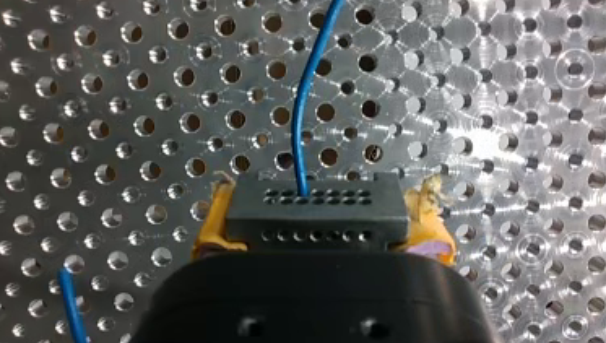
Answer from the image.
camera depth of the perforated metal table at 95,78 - 21.6 centimeters.
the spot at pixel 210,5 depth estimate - 21.1 centimeters.
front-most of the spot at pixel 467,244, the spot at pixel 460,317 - The spot at pixel 460,317.
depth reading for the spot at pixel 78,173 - 22.2 centimeters.
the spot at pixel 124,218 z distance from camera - 22.4 centimeters.
